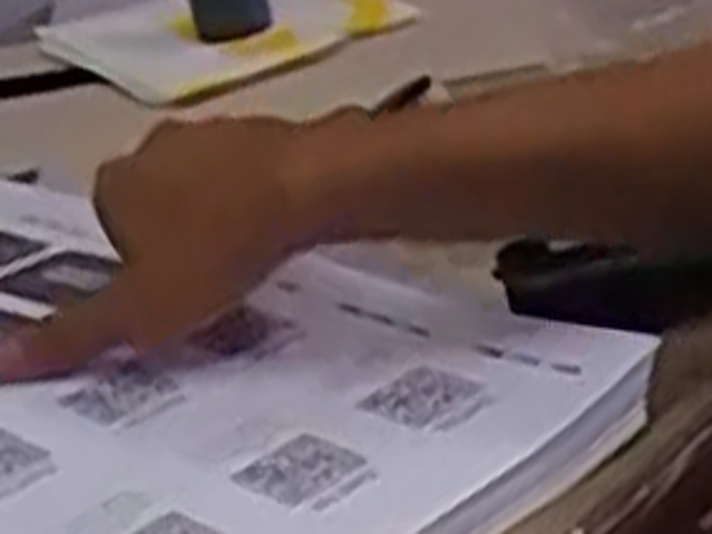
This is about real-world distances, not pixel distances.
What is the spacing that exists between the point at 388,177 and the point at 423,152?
0.052ft

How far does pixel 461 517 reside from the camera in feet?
1.74

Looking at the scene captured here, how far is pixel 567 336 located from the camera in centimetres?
61.0

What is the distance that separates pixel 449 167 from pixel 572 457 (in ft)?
0.34

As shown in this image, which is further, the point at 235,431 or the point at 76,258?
the point at 76,258

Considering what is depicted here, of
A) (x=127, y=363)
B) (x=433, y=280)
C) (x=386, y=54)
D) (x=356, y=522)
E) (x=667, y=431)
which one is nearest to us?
(x=356, y=522)

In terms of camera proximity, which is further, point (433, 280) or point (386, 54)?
point (386, 54)

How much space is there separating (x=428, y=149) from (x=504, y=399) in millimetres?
89

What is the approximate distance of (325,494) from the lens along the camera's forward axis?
0.56 metres

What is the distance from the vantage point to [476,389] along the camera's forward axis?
599 millimetres

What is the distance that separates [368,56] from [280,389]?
44.5cm

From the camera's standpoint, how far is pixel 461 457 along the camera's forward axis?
0.56 metres

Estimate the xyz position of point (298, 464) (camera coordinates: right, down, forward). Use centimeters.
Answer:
(-1.8, 6.4, 57.3)

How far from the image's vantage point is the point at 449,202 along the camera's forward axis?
61.0cm

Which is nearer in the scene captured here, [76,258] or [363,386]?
[363,386]

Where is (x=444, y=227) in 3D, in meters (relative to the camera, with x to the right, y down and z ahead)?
(0.032, -0.014, 0.626)

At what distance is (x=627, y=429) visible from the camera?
0.58 metres

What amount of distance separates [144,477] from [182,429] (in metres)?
0.03

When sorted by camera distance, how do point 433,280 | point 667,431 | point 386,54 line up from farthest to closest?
1. point 386,54
2. point 433,280
3. point 667,431

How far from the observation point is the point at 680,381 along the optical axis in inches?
23.69

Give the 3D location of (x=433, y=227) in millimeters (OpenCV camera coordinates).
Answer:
(28, -14, 625)

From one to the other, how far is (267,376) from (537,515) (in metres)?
0.14

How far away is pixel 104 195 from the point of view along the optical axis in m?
0.65
